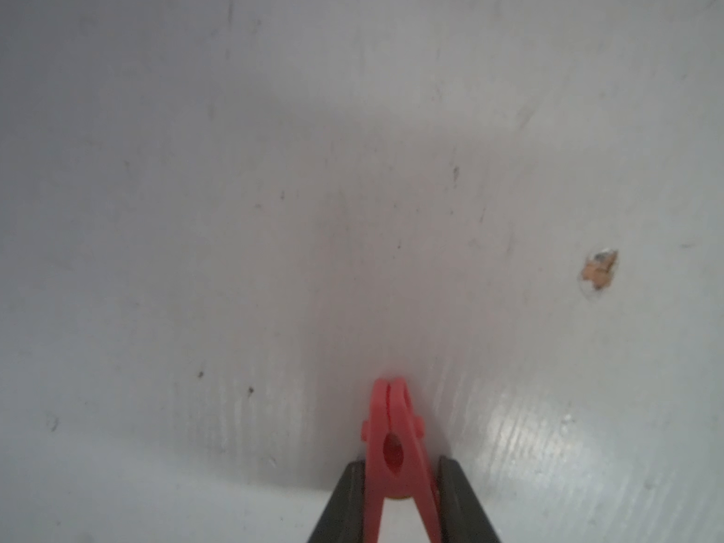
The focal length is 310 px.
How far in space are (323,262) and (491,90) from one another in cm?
5.6

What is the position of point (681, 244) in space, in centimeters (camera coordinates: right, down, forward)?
(8.0, -0.6, 7.5)

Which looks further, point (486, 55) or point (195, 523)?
point (195, 523)

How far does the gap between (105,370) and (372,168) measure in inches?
3.65

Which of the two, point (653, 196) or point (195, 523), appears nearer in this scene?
point (653, 196)

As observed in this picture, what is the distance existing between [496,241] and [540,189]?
1.5 centimetres

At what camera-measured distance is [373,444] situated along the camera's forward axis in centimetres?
7.8

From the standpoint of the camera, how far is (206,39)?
2.96 inches

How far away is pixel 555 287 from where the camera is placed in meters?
0.08

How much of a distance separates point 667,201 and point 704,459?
7.2 centimetres

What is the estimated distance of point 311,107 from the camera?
0.08 m

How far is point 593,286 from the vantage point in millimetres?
79

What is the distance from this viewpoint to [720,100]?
69 mm

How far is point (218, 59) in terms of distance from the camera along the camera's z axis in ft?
0.25

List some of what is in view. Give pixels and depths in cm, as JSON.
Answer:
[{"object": "table", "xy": [155, 233], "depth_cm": 8.4}, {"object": "red clothespin", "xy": [392, 426], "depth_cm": 7.8}]

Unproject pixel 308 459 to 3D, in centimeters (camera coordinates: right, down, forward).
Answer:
(-1.6, 5.2, 9.2)

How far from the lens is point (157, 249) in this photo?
0.09 metres
